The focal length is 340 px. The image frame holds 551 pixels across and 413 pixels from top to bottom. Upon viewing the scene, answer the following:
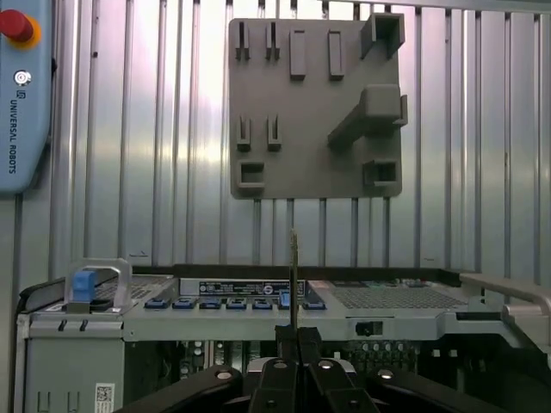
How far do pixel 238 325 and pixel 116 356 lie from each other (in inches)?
3.46

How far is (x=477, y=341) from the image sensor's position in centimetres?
36.4

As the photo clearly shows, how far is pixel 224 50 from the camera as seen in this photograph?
1.353 ft

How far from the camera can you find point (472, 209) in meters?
0.425

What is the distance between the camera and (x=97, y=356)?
234mm

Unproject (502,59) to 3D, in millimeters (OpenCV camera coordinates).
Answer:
(294, -196, 435)

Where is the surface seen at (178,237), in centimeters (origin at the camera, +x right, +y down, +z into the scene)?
(-11.3, 3.1, 40.3)

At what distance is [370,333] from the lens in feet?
0.799

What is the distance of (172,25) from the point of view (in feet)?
1.345

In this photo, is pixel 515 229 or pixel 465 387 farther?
pixel 515 229

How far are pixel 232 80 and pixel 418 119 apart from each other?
9.24 inches

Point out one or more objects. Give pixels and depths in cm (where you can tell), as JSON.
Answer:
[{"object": "ram", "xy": [293, 268]}, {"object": "pendant", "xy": [21, 86], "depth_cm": 36.3}, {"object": "plate", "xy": [314, 164], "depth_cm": 40.9}]

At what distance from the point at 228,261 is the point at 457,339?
28.4cm

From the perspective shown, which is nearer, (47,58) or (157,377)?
(157,377)

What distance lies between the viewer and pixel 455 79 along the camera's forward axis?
1.411ft

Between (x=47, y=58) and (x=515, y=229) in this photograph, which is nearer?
(x=47, y=58)

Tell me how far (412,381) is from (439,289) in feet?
0.933

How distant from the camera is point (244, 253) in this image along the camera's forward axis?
40.7 centimetres
